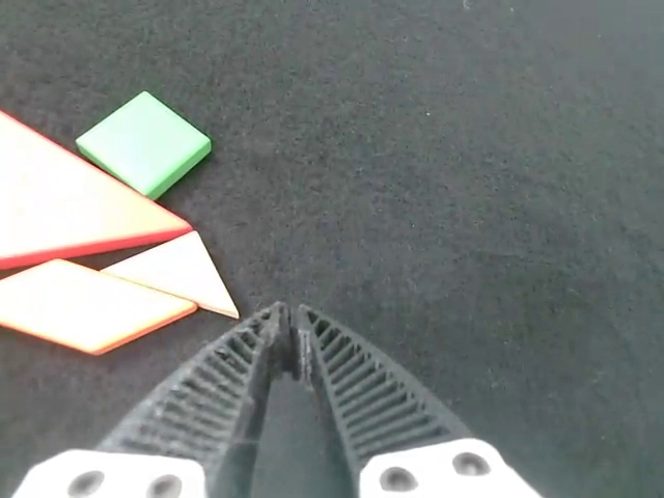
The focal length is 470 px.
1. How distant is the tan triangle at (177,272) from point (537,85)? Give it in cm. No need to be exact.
Somewhere around 18cm.
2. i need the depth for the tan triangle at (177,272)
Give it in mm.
It's 160mm away.
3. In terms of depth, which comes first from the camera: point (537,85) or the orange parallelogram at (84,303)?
That would be the orange parallelogram at (84,303).
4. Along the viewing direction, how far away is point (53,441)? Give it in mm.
Maybe 141mm.
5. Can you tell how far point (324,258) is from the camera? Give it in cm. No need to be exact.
The depth is 17cm.
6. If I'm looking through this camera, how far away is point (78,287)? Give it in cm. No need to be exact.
Depth: 15cm.
